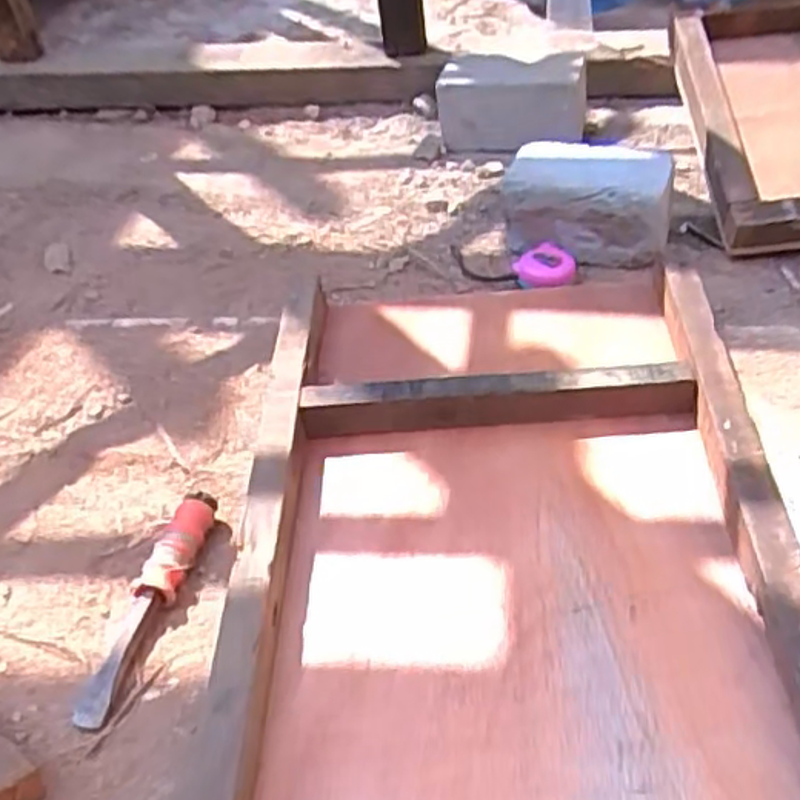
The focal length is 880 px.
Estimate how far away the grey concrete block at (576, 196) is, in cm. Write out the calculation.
Edges: (502, 204), (671, 204)
Physical span ≈ 20.0 cm
Span in the image = 671 − 502 = 169 px
Depth = focal length × physical span ÷ span in the image = 880 × 20.0 ÷ 169 = 104.1 cm
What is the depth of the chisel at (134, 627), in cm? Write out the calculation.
Edges: (207, 493), (79, 730)
Physical span ≈ 20.6 cm
Span in the image = √((207 − 79)² + (730 − 493)²) = 269 px
Depth = focal length × physical span ÷ span in the image = 880 × 20.6 ÷ 269 = 67.4 cm
